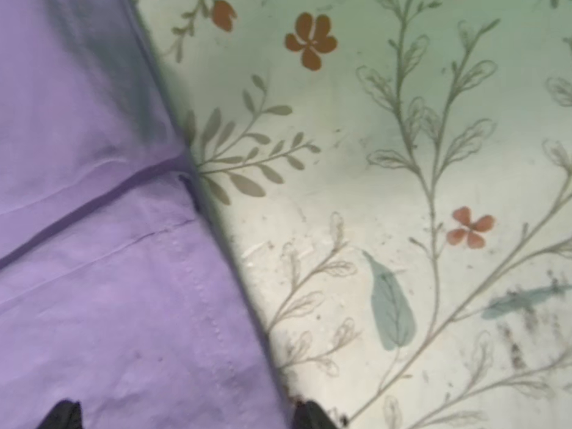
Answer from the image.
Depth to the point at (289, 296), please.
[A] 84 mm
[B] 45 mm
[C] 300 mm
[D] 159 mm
[D]
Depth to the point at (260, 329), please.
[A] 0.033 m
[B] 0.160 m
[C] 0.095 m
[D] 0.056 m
[B]
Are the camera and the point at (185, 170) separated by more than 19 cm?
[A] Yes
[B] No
[B]
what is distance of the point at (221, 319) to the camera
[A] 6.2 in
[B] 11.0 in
[A]
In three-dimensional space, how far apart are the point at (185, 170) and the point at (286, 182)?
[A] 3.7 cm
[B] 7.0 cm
[A]
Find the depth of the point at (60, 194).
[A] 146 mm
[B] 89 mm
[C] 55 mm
[A]
